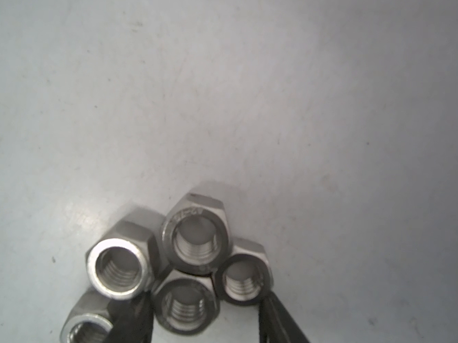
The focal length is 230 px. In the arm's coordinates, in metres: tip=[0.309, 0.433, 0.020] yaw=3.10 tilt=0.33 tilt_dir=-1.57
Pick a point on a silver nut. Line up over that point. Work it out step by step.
Silver nut: at (183, 309)
Where the gripper would land: (209, 304)
Gap right in the picture ≈ -0.010 m
Gap up in the picture ≈ 0.002 m
Picture right, in the arm's axes = (cos(yaw), sin(yaw)) = (cos(3.10), sin(3.10)) = (-0.999, 0.042)
Picture up, in the arm's axes = (-sin(yaw), cos(yaw)) = (-0.042, -0.999)
Move = gap right * picture right + gap up * picture up = -0.010 * (-0.999, 0.042) + 0.002 * (-0.042, -0.999) = (0.010, -0.002) m
Goal = tip + move = (0.309, 0.433) + (0.010, -0.002) = (0.319, 0.431) m
Length of the move = sqrt(0.010^2 + (-0.002)^2) = 0.010 m
Lined up to begin with (within 0.02 m)? 0.010 < 0.02, so yes
